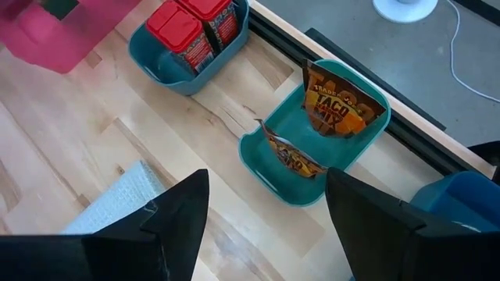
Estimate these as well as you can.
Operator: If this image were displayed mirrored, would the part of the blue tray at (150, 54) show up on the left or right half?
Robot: right
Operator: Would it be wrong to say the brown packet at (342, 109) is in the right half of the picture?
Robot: no
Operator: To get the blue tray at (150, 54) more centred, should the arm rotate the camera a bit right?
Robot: no
